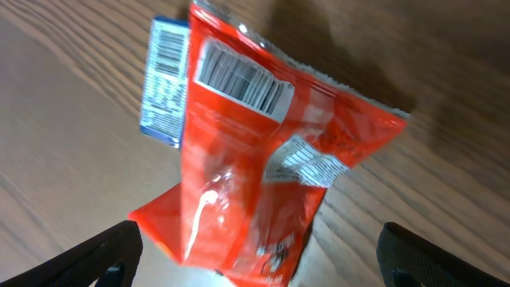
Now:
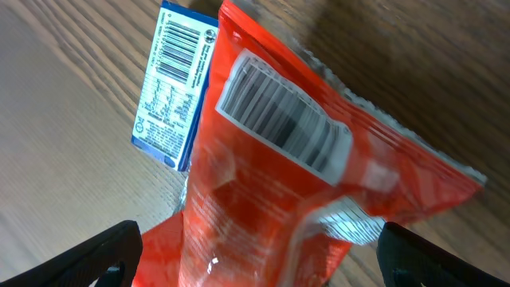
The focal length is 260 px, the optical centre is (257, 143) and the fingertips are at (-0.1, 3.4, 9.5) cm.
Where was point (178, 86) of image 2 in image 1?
[172, 79]
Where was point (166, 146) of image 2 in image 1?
[167, 129]
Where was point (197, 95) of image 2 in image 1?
[186, 84]
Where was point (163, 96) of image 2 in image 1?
[162, 89]
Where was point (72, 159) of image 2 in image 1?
[93, 158]
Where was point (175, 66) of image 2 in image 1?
[168, 64]
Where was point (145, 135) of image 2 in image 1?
[151, 123]
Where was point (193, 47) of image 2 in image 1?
[180, 48]
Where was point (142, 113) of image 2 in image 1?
[146, 105]
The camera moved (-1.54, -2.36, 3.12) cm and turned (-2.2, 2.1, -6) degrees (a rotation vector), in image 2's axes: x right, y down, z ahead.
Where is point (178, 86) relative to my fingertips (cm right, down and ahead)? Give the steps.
Same point in image 1: (172, 79)
Lens distortion: small
Corrected for the turn = (172, 79) rotated by (2.2, -2.1, 6) degrees = (168, 58)
Disparity in y = 58 - 86 = -28 px
Pixels from centre = 58 - 143 = -85 px
Depth = (focal length * move down - pixels from centre * move ahead) / disparity = (260 * (-2.36) - (-85) * 3.12) / (-28) = (-613.6 - (-265.2)) / (-28) = -348.4 / (-28) = 12.4 cm
Right of the camera = (x - centre x) * depth / focal length = (178 - 257) * 12.4 / 260 = -3.8 cm
Down from the camera = (y - centre y) * depth / focal length = (86 - 143) * 12.4 / 260 = -2.7 cm
Offset = (right, down, depth) - fingertips = (-3.8, -2.7, 12.4) - (-0.1, 3.4, 9.5) = (-3.7, -6.1, 2.9) cm
Between the fingers? no
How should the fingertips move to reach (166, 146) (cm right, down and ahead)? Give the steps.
Same point in image 1: (167, 129)
Lens distortion: small
Corrected for the turn = (167, 129) rotated by (2.2, -2.1, 6) degrees = (158, 109)
Disparity in y = 109 - 146 = -37 px
Pixels from centre = 109 - 143 = -34 px
Depth = (focal length * move down - pixels from centre * move ahead) / disparity = (260 * (-2.36) - (-34) * 3.12) / (-37) = (-613.6 - (-106.08)) / (-37) = -507.52 / (-37) = 13.7 cm
Right of the camera = (x - centre x) * depth / focal length = (166 - 257) * 13.7 / 260 = -4.8 cm
Down from the camera = (y - centre y) * depth / focal length = (146 - 143) * 13.7 / 260 = 0.2 cm
Offset = (right, down, depth) - fingertips = (-4.8, 0.2, 13.7) - (-0.1, 3.4, 9.5) = (-4.7, -3.2, 4.2) cm
Between the fingers? no
